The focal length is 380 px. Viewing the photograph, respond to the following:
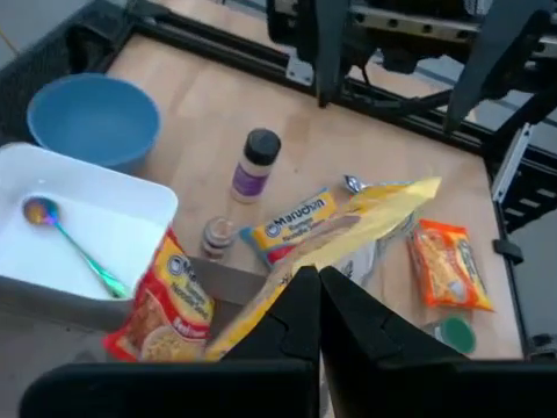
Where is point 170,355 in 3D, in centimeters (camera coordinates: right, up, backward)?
(-9.9, -13.4, -34.1)

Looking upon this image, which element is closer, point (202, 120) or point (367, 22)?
point (367, 22)

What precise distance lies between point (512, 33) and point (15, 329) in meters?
0.482

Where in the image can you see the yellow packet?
[342,237]

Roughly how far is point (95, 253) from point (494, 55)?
431mm

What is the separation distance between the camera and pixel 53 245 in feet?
1.417

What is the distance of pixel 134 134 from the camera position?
0.517m

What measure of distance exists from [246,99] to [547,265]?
6.142 feet

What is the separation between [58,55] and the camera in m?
0.935

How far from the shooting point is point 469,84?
19.1 cm

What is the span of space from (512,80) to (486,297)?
1.378 feet

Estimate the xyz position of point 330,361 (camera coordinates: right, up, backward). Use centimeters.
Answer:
(1.2, -3.5, -8.6)

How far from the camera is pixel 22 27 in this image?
1.693 metres

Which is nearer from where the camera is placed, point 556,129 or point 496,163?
point 496,163

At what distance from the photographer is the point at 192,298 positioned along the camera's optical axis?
378mm

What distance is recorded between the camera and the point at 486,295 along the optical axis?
0.544m

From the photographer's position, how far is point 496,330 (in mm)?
554
